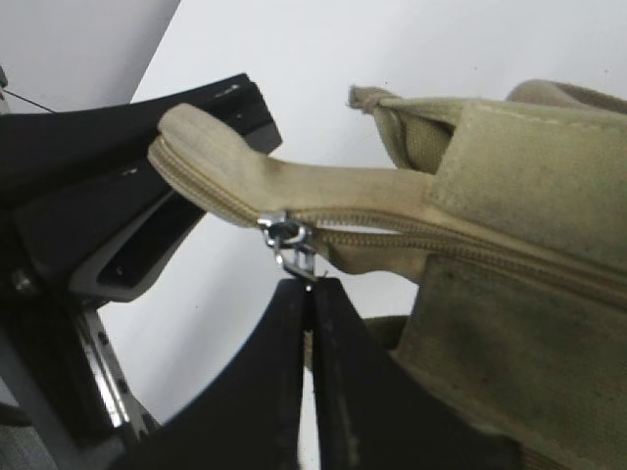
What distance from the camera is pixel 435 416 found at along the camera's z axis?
0.065 meters

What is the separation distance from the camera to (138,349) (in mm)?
450

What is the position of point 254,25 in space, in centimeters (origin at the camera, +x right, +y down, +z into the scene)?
(-5.9, -18.3, 46.2)

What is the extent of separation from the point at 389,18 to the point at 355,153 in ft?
0.364

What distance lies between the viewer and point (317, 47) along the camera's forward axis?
0.413 metres

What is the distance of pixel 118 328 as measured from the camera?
1.541 ft

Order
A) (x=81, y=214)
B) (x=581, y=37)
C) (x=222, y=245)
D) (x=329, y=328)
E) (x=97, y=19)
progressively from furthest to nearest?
1. (x=97, y=19)
2. (x=222, y=245)
3. (x=581, y=37)
4. (x=81, y=214)
5. (x=329, y=328)

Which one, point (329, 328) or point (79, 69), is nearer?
point (329, 328)

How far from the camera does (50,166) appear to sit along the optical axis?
0.401 feet

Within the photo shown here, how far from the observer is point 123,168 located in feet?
0.437

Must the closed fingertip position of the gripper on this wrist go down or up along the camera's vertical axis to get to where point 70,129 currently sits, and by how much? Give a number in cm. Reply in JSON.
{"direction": "up", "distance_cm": 4.9}

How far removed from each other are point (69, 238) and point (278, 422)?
0.282 ft

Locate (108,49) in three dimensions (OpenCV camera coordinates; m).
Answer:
(-0.278, -0.225, 0.649)

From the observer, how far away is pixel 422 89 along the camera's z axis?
35.2cm

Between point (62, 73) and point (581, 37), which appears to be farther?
point (62, 73)

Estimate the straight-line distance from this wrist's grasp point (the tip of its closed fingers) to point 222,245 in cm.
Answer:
30.8

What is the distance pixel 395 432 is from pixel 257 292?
33.5cm

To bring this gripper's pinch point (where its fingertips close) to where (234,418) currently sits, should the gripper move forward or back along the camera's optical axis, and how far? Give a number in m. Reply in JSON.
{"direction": "back", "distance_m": 0.056}

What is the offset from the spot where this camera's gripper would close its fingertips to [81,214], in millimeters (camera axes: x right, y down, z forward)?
(-60, -26, 5)

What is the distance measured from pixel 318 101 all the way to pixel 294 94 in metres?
0.028

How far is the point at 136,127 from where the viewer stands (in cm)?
13.2

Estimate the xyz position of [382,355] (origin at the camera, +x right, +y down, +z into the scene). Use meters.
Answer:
(0.012, 0.024, 0.083)

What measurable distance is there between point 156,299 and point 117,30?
0.394m

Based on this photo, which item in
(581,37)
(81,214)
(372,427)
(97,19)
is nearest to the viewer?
(372,427)

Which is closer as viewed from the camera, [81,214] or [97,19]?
[81,214]

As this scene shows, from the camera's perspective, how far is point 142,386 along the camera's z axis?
438 millimetres

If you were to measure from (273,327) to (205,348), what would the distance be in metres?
0.339
